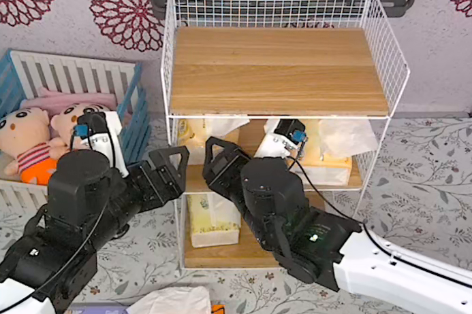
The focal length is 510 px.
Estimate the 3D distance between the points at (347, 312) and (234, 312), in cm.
20.6
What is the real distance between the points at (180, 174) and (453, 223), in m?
0.663
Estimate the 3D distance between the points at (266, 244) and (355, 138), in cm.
23.8
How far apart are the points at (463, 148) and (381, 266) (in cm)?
77.5
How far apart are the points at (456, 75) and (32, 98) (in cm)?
99.3
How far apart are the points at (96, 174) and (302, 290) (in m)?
0.556
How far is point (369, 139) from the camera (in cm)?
76.2
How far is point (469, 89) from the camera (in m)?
1.251
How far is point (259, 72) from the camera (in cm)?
71.8
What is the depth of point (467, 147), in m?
1.185
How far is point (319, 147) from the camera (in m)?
0.767
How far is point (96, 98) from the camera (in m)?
1.103
